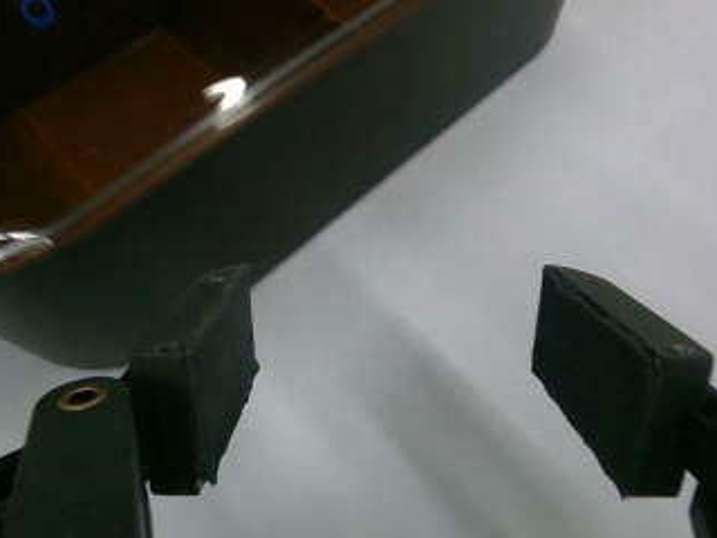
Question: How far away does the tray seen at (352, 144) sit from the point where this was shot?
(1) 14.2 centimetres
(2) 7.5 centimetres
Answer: (1)

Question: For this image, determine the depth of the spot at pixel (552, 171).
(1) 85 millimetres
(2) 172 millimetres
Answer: (2)

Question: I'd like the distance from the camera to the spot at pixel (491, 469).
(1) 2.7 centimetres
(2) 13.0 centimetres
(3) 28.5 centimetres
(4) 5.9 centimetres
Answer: (2)

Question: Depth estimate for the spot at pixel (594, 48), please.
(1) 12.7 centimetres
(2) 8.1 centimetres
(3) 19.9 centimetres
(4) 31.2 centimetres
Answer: (3)

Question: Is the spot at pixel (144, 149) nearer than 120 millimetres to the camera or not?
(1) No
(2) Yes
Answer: (1)

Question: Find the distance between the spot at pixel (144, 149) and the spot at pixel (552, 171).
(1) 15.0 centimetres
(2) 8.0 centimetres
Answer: (1)

